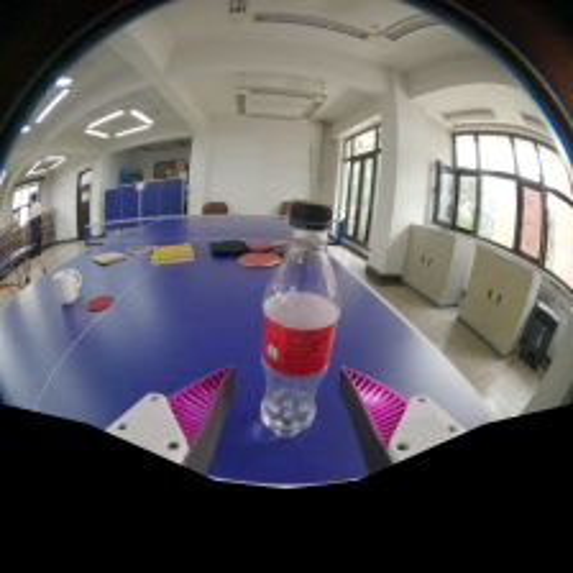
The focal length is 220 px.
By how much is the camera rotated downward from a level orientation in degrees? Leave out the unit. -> 22
